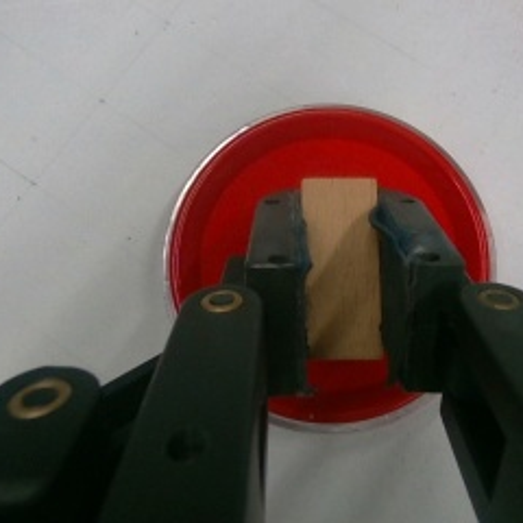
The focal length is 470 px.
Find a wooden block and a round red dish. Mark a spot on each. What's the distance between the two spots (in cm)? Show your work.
Wooden block: at (338, 199), depth ≈ 9.7 cm
Round red dish: at (330, 140), depth ≈ 12.0 cm
Offset in the image plane ≈ 1.8 cm
Depth offset = 12.0 - 9.7 = 2.3 cm
Total distance = √(offset in the image plane² + depth offset²) = √(1.8² + 2.3²) = 2.9 cm
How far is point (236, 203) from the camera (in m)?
0.12
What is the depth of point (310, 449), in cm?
11.9
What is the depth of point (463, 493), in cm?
11.7
